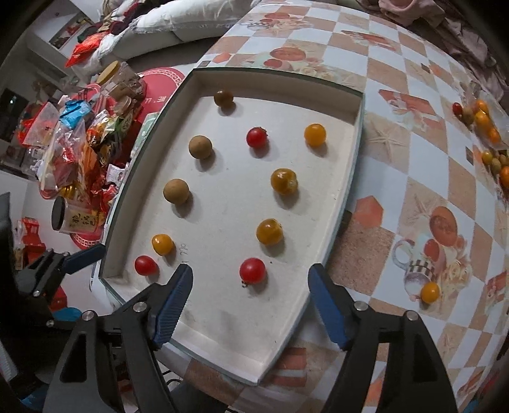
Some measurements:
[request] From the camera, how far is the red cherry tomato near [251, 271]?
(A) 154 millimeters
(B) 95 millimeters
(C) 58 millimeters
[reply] A
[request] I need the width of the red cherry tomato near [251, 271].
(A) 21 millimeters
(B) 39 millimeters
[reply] A
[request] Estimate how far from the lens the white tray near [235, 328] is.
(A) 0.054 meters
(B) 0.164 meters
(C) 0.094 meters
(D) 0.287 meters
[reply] B
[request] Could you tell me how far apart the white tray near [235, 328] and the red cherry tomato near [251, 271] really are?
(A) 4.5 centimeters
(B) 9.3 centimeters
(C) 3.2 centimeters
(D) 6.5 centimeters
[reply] D
